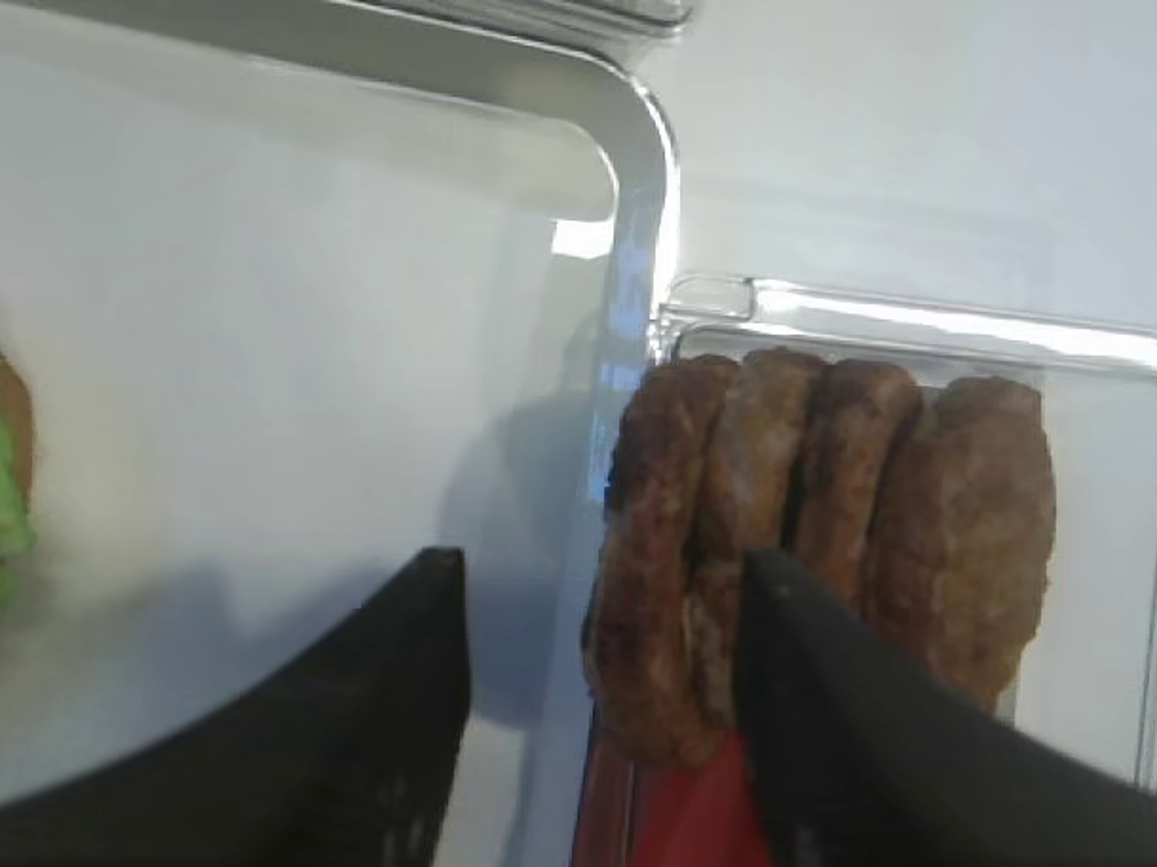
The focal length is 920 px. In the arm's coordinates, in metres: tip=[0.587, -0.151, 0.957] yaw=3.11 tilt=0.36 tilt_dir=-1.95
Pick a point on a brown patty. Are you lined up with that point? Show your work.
Brown patty: at (635, 651)
Spot straight below the gripper: (543, 501)
Error right in the picture ≈ 0.012 m
Error up in the picture ≈ -0.018 m
Picture right, in the arm's axes = (cos(yaw), sin(yaw)) = (cos(3.11), sin(3.11)) = (-1.000, 0.032)
Picture up, in the arm's axes = (-sin(yaw), cos(yaw)) = (-0.032, -1.000)
Move = error right · picture right + error up · picture up = 0.012 · (-1.000, 0.032) + (-0.018) · (-0.032, -1.000) = (-0.011, 0.018) m
New position = tip + move = (0.587, -0.151) + (-0.011, 0.018) = (0.576, -0.133) m
Length of the move = √((-0.011)² + 0.018²) = 0.021 m
Lined up (within 0.02 m)? 0.021 ≥ 0.02, so no
